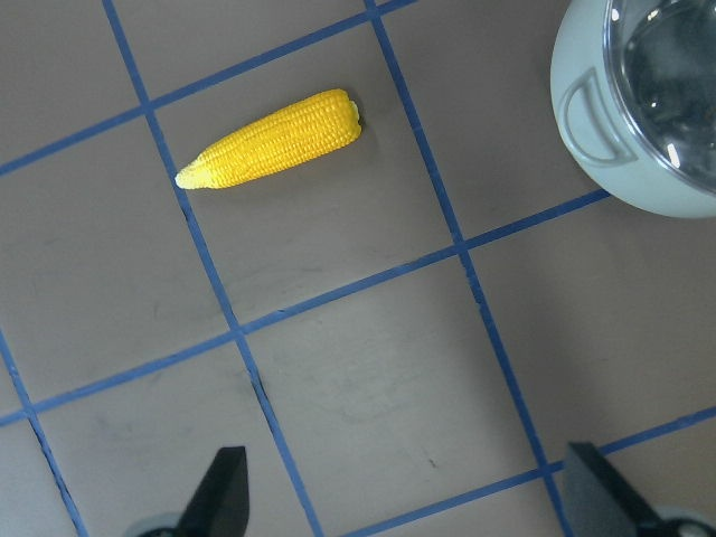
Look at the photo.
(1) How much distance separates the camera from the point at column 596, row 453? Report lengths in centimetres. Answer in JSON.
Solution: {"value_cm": 13.6}
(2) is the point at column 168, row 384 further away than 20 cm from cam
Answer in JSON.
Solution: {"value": true}
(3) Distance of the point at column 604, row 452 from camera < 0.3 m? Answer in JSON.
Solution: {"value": false}
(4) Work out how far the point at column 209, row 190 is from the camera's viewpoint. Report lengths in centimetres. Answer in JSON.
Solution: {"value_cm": 51.3}
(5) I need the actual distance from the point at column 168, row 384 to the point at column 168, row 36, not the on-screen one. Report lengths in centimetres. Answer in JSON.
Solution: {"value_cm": 34.6}
